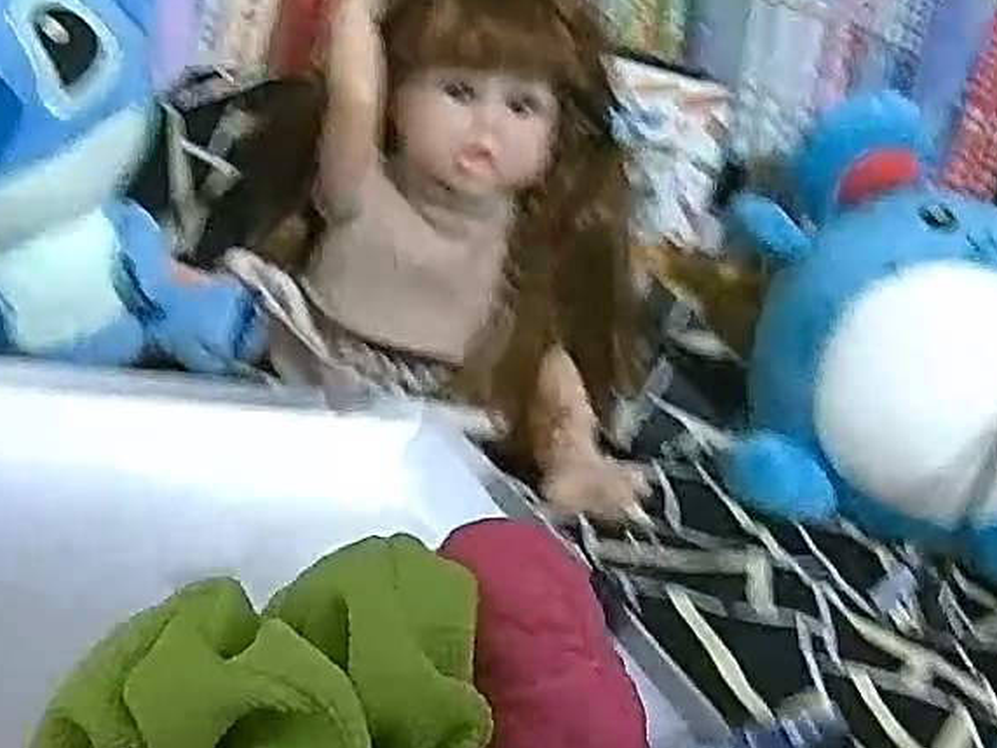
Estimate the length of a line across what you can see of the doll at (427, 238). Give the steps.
Actual size ≈ 17.5 cm
Endpoints: (251, 247), (629, 229)
Size in the image = √((629 − 251)² + (247 − 229)²) = 378 px
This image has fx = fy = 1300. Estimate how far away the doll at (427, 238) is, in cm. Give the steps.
Distance = focal length × actual size / size in the image = 1300 × 17.5 / 378 = 60.2 cm
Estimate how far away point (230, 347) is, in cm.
51.6
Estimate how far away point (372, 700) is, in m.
0.144
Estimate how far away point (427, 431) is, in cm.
52.4
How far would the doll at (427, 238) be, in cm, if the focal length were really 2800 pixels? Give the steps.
Distance = focal length × actual size / size in the image = 2800 × 17.5 / 378 = 129.6 cm
